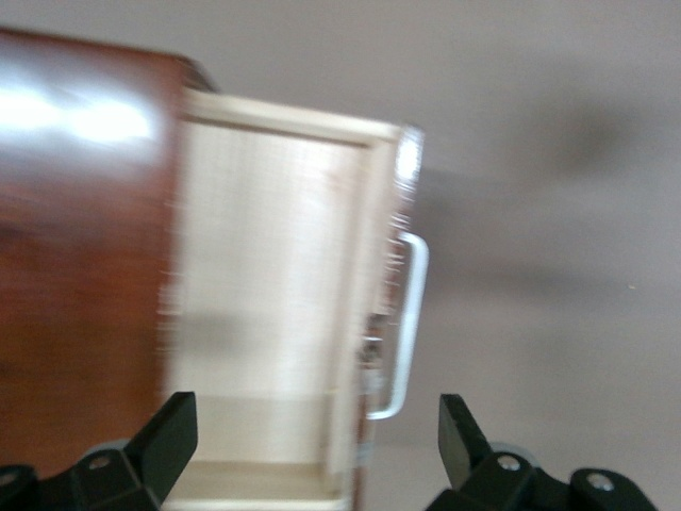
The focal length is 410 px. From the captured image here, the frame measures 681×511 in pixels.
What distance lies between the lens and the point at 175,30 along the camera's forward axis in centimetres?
42.9

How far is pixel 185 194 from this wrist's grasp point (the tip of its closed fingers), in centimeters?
16.6

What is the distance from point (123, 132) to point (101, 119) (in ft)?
0.046

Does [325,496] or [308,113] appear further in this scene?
[325,496]

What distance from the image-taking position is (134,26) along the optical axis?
0.424m

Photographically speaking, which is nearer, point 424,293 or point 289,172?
point 289,172

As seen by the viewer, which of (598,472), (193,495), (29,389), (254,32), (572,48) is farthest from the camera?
(572,48)

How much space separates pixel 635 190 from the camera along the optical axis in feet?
1.679

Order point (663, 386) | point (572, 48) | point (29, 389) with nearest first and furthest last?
point (29, 389), point (572, 48), point (663, 386)

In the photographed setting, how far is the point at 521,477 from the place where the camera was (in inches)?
3.90

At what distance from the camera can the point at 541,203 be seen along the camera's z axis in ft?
1.646

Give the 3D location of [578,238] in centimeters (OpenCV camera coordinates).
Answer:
(29.4, -2.6, 51.4)

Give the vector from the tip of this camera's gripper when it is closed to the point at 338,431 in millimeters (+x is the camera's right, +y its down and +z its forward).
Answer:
(6, 87, 194)

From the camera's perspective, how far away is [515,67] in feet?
1.552

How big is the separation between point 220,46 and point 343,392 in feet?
1.228

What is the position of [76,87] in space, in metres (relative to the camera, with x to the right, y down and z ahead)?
(-0.154, -0.099, 0.236)

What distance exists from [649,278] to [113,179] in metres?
0.613

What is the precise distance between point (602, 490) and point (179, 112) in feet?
0.849

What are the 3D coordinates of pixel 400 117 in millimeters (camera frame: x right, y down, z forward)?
(65, -162, 468)

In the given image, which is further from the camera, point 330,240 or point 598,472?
point 330,240

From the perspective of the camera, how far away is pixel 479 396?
0.534 meters

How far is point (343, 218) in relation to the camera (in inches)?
13.64

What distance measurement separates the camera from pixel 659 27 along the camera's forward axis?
19.02 inches

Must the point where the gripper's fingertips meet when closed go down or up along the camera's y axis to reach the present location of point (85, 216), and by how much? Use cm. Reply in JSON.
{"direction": "up", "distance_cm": 8.8}

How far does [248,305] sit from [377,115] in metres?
0.262

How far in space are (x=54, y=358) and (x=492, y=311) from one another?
45.1 centimetres

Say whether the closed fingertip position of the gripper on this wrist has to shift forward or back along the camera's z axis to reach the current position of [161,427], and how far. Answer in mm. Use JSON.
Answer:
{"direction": "back", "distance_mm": 42}
